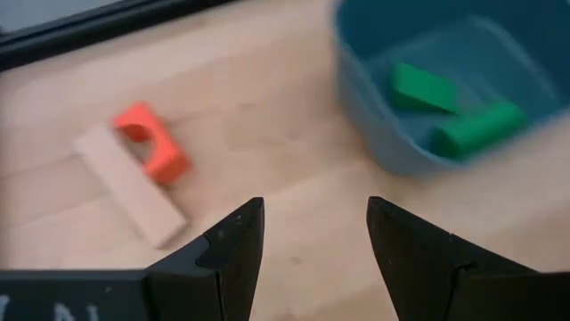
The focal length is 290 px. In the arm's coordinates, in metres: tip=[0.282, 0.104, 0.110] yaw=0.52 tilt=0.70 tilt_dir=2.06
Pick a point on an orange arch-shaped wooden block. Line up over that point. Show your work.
Orange arch-shaped wooden block: at (166, 163)
Going straight down, the gripper lands at: (297, 240)
Gap right in the picture ~ -0.096 m
Gap up in the picture ~ 0.052 m
Picture right, in the arm's axes = (cos(yaw), sin(yaw)) = (cos(0.52), sin(0.52)) = (0.868, 0.497)
Picture up, in the arm's axes = (-sin(yaw), cos(yaw)) = (-0.497, 0.868)
Move = gap right * picture right + gap up * picture up = -0.096 * (0.868, 0.497) + 0.052 * (-0.497, 0.868) = (-0.109, -0.003) m
Target = tip + move = (0.282, 0.104) + (-0.109, -0.003) = (0.173, 0.101) m
Distance to move = sqrt((-0.109)**2 + (-0.003)**2) = 0.109 m
Lined up already (within 0.02 m)? 0.109 >= 0.02, so no
